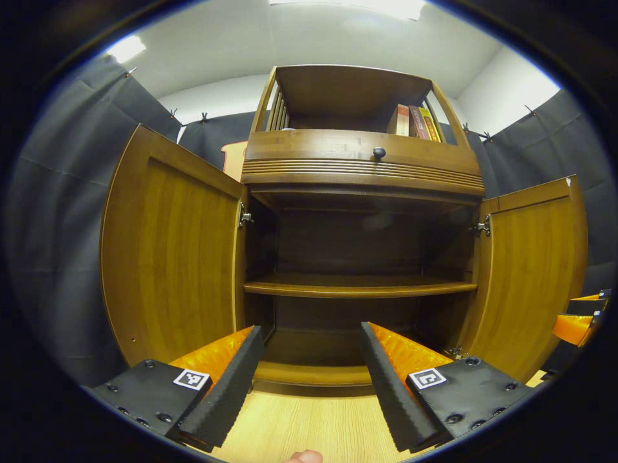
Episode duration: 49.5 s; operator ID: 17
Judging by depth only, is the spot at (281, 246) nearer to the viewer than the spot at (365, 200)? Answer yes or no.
no
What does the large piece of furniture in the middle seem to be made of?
It seems to be made of brown wood.
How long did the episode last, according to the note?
49.5 s
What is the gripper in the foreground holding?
The gripper isn't holding anything.
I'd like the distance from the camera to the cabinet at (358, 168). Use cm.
around 39.4 cm
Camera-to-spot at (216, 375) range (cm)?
around 7.1 cm
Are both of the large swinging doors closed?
No, they're open.
